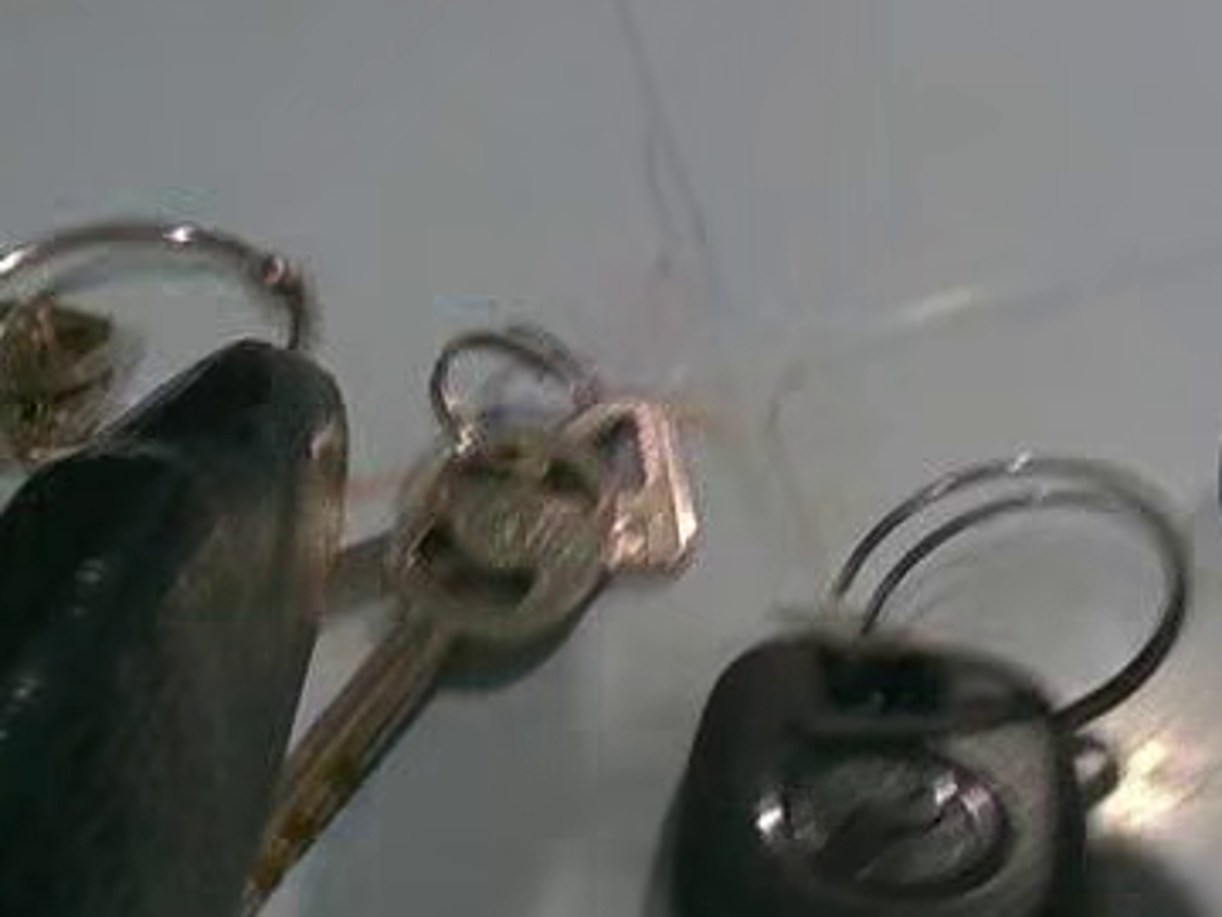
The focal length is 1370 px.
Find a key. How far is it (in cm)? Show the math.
Position in the image: (877, 874)
Edges: (676, 914), (1085, 877)
Size in pixels = sqrt((1085 - 676)**2 + (914 - 877)**2) = 411 px
True size ~ 3.1 cm
Distance from the camera = focal length * true size / size in pixels = 1370 * 3.1 / 411 = 10.3 cm
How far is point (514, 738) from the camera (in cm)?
12.4
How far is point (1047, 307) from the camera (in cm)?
16.5
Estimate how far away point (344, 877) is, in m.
0.115
